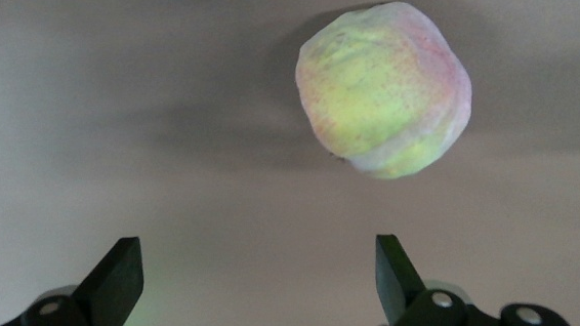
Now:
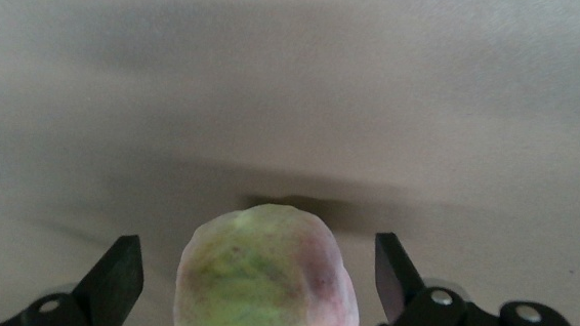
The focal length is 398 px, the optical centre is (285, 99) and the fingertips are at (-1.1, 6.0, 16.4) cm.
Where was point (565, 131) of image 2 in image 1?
out of view
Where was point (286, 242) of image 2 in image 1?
[383, 17]
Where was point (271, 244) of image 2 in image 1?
[370, 22]
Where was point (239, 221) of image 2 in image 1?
[337, 19]
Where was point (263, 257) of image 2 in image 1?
[365, 31]
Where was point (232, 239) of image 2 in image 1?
[334, 32]
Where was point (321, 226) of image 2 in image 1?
[412, 6]
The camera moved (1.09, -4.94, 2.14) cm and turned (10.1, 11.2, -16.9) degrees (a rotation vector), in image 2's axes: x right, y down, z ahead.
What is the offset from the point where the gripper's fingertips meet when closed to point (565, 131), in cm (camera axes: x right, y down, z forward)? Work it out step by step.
Match in image 1: out of view, so can't triangulate
Depth by eye ≈ 16.4 cm
Right of the camera ≈ 11.7 cm
Down from the camera ≈ 1.4 cm
Offset = (right, down, depth) - fingertips = (11.7, 1.4, 16.4) - (-1.1, 6.0, 16.4) = (12.8, -4.6, 0.0) cm
Between the fingers? no
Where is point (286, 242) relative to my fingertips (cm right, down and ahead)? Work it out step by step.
Match in image 1: (383, 17)
Lens distortion: small
Corrected for the turn = (383, 17) rotated by (-10.1, -11.2, 16.9) degrees = (312, 108)
Disparity in y = 108 - 242 = -134 px
Pixels from centre = 108 - 99 = 9 px
Depth = (focal length × move down - pixels from centre × move ahead) / disparity = (398 × (-4.94) - 9 × 2.14) / (-134) = (-1966.12 - 19.26) / (-134) = -1985.38 / (-134) = 14.8 cm
Right of the camera = (x - centre x) × depth / focal length = (286 - 285) × 14.8 / 398 = 0.0 cm
Down from the camera = (y - centre y) × depth / focal length = (242 - 99) × 14.8 / 398 = 5.3 cm
Offset = (right, down, depth) - fingertips = (0.0, 5.3, 14.8) - (-1.1, 6.0, 16.4) = (1.1, -0.7, -1.6) cm
Between the fingers? yes
